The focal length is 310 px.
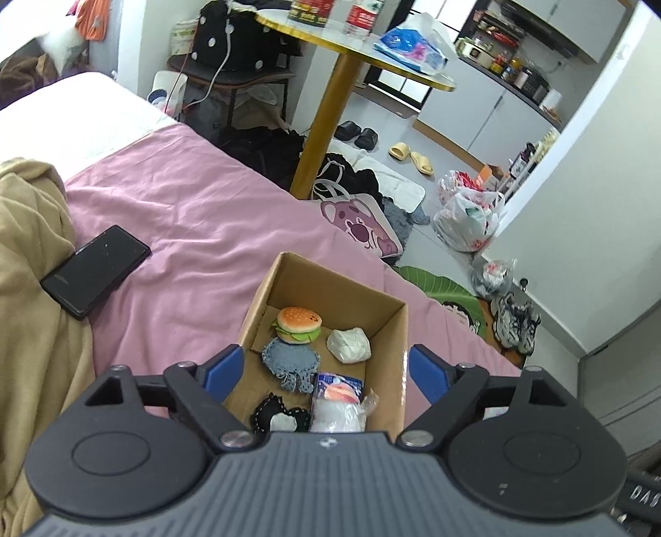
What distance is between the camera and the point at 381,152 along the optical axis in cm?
173.9

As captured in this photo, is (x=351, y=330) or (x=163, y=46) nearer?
(x=351, y=330)

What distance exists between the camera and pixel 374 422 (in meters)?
0.283

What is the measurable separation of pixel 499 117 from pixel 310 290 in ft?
7.526

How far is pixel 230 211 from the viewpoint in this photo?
45.0cm

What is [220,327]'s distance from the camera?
34.7 centimetres

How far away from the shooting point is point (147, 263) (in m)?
0.355

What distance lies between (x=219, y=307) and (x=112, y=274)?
14.5 cm

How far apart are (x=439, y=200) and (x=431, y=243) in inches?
15.77

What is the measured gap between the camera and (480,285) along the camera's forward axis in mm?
1236

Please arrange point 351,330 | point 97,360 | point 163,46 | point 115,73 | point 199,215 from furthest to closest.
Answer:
1. point 115,73
2. point 163,46
3. point 199,215
4. point 351,330
5. point 97,360

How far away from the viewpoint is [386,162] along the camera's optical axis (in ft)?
5.498

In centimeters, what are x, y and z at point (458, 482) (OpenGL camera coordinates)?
(2.3, -3.7, -4.2)

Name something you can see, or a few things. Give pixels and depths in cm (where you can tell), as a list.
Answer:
- black phone [95, 270]: 29.5 cm
- tissue pack [338, 382]: 32.5 cm
- yellow-legged round table [330, 124]: 84.5 cm
- tan blanket [28, 289]
- clear plastic wad [341, 415]
- burger plush [297, 324]: 33.0 cm

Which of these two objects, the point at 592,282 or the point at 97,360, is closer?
the point at 97,360

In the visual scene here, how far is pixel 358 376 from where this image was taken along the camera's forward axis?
0.356 meters

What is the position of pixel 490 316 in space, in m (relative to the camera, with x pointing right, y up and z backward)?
(0.701, -0.171, -1.190)

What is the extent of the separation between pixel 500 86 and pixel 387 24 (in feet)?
4.142
